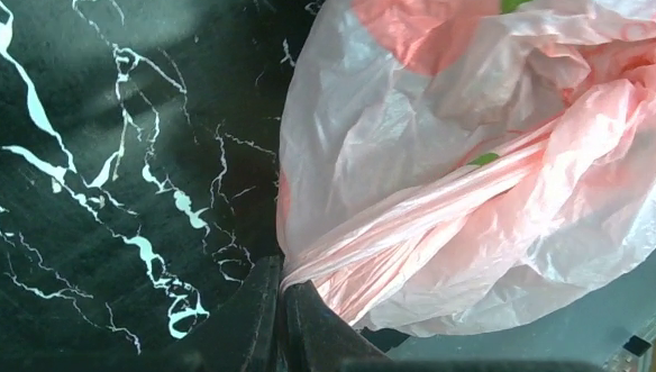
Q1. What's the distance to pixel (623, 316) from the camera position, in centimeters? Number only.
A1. 73.2

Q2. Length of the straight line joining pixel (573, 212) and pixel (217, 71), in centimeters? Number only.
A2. 17.8

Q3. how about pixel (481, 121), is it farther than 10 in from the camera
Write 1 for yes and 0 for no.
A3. 0

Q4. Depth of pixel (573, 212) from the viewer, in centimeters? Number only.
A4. 19.1

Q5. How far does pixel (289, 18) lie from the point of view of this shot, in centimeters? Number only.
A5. 26.9

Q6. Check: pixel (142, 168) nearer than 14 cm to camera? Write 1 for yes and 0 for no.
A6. 0

